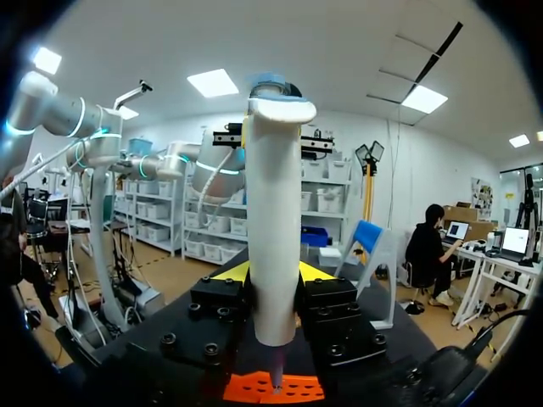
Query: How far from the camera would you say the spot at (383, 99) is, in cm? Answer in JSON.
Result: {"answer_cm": 197.5}
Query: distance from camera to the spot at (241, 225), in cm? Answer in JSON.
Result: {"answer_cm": 235.5}
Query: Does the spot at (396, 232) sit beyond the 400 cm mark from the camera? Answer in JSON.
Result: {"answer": false}
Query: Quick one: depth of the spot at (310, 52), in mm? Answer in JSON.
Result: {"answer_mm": 1403}
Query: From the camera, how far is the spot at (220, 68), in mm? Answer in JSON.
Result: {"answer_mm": 1752}
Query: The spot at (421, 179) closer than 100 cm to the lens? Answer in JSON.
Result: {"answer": false}
